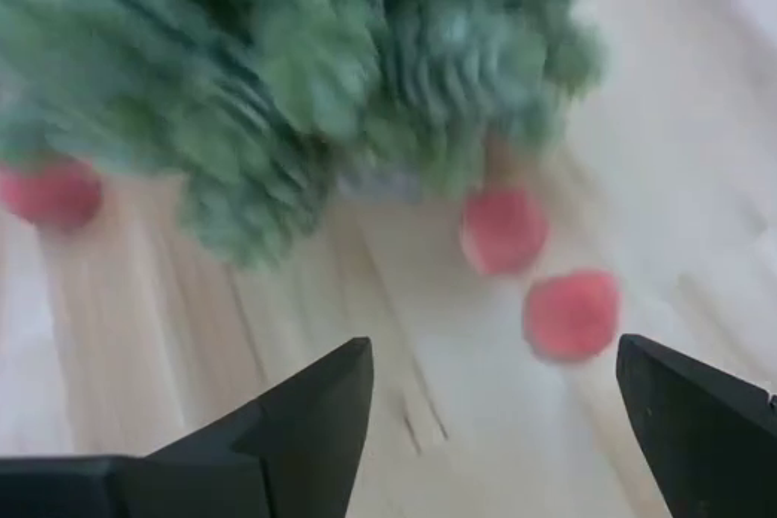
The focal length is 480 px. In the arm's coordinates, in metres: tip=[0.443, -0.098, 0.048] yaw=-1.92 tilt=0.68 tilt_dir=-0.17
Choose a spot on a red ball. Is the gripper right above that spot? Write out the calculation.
Red ball: pixel (570, 311)
Going straight down, the gripper lands at: (505, 375)
Error right in the image: about 0.023 m
Error up in the image: about 0.022 m
Image right, in the arm's axes = (cos(yaw), sin(yaw)) = (cos(-1.92), sin(-1.92)) = (-0.342, -0.940)
Image up, in the arm's axes = (-sin(yaw), cos(yaw)) = (0.940, -0.342)
Move = error right * image right + error up * image up = 0.023 * (-0.342, -0.940) + 0.022 * (0.940, -0.342) = (0.013, -0.029) m
New position = tip + move = (0.443, -0.098) + (0.013, -0.029) = (0.456, -0.127) m
Length of the move = sqrt(0.013^2 + (-0.029)^2) = 0.032 m
Lined up (within 0.02 m)? 0.032 >= 0.02, so no
